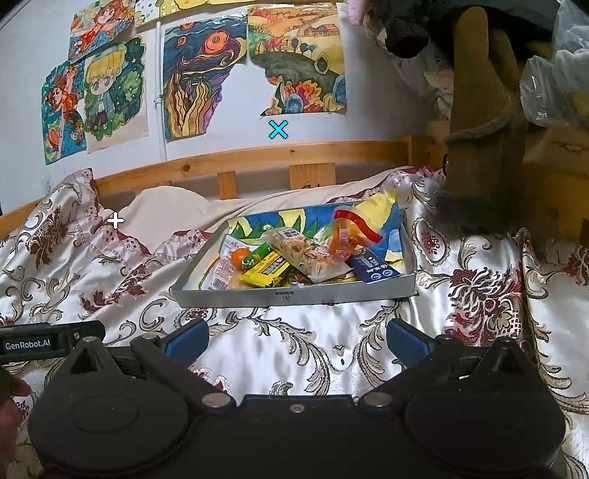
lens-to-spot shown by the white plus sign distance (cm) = 56.7
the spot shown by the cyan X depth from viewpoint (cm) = 70.3
